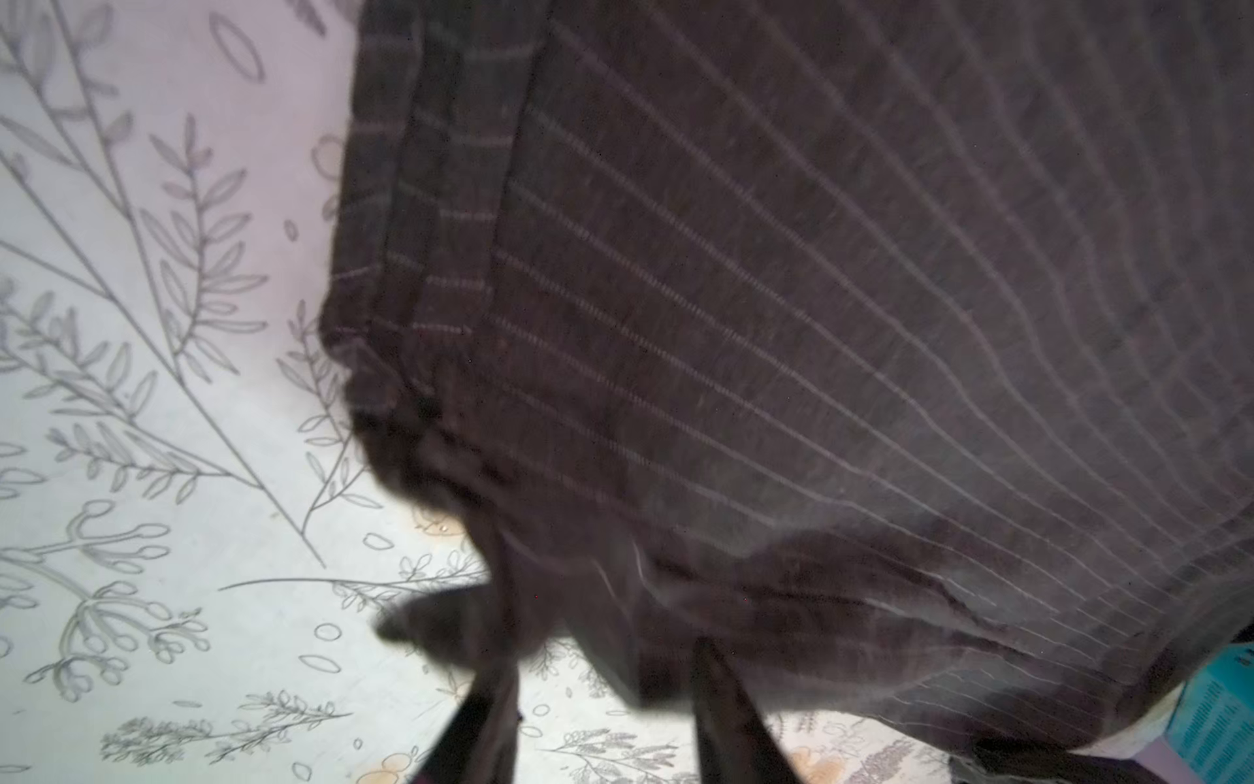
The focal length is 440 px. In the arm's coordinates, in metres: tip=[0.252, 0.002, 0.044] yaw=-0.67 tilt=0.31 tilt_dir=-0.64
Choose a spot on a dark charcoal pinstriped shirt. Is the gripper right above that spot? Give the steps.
Dark charcoal pinstriped shirt: pixel (790, 295)
Spot straight below the gripper: (565, 542)
Offset right in the picture ≈ 0.050 m
Offset up in the picture ≈ 0.066 m
Picture right, in the arm's axes = (cos(yaw), sin(yaw)) = (cos(-0.67), sin(-0.67)) = (0.784, -0.621)
Picture up, in the arm's axes = (-sin(yaw), cos(yaw)) = (0.621, 0.784)
Move = offset right × picture right + offset up × picture up = 0.050 × (0.784, -0.621) + 0.066 × (0.621, 0.784) = (0.080, 0.021) m
Goal = tip + move = (0.252, 0.002) + (0.080, 0.021) = (0.332, 0.023) m
Length of the move = √(0.080² + 0.021²) = 0.083 m
Lined up (within 0.02 m)? 0.083 ≥ 0.02, so no
